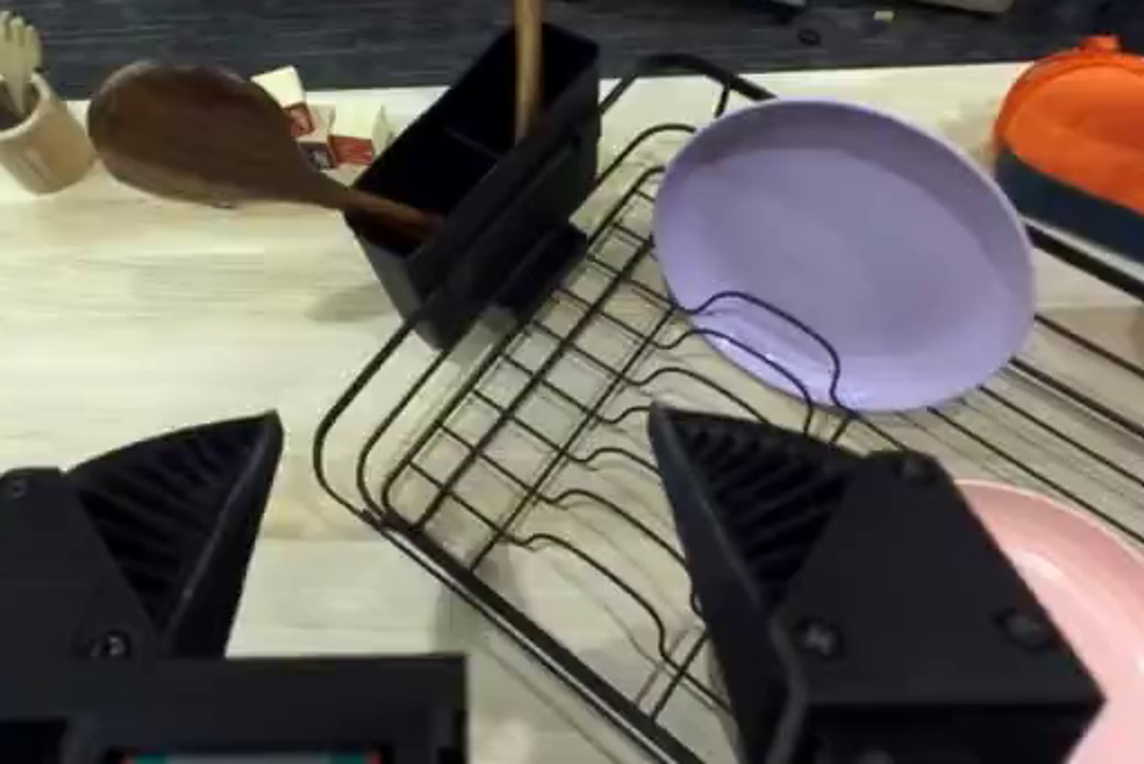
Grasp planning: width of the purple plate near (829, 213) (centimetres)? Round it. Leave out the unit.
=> 18
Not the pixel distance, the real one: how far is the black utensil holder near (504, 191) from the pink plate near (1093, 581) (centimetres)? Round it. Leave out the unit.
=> 32
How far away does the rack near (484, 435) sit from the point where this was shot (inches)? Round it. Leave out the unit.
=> 18
